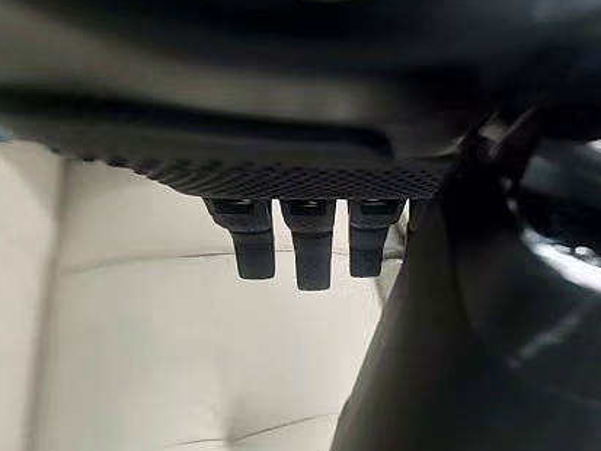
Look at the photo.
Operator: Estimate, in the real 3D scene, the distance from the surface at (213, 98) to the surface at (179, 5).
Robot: ~1.2 centimeters
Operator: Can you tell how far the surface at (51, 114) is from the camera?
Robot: ~6.9 centimeters
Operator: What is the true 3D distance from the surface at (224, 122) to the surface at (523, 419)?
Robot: ~6.3 centimeters
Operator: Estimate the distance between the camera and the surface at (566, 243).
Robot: ~5.9 centimeters
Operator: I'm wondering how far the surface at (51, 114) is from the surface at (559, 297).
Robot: ~7.6 centimeters
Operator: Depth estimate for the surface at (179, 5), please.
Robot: ~5.4 centimeters
